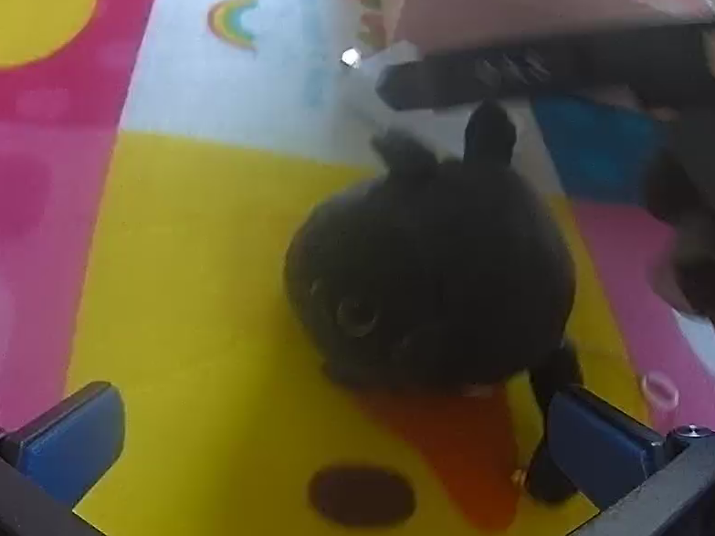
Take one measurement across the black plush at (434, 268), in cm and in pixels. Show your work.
Real size ~ 7.9 cm
Endpoints: (291, 307), (562, 235)
Size in the image = sqrt((562 - 291)**2 + (307 - 235)**2) = 280 px
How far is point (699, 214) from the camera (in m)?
0.176
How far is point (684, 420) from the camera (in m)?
0.223
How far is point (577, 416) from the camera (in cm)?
12.1
